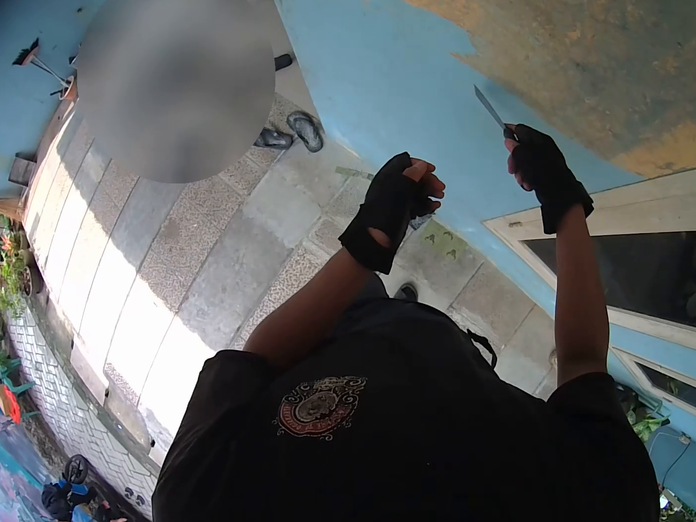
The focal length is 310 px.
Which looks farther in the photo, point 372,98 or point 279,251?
point 279,251

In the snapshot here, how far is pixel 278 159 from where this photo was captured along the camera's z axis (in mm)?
1567

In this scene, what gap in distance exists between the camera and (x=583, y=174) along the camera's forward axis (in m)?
0.40

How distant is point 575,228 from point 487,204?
0.60 meters

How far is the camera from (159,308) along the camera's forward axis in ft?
5.22

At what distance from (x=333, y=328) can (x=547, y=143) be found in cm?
40.9

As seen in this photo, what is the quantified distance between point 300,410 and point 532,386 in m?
1.58

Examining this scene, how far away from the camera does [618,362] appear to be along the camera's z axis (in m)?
1.06

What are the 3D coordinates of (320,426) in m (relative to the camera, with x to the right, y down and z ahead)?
(-0.025, 0.131, 0.218)

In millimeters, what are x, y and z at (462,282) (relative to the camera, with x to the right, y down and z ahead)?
(581, 112, 1485)

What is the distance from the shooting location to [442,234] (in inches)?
58.66

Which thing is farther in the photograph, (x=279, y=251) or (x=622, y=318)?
(x=279, y=251)

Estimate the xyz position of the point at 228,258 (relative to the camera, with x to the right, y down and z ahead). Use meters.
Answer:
(-0.659, -0.014, 1.594)

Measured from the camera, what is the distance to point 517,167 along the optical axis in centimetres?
37.8

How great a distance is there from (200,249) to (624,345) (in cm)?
219.0

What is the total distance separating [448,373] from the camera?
682 mm

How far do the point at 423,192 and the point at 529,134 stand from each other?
185 millimetres

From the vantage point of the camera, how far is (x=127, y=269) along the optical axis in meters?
1.60

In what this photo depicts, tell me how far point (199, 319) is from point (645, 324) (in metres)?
2.04

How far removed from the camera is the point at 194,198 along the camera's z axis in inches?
62.42
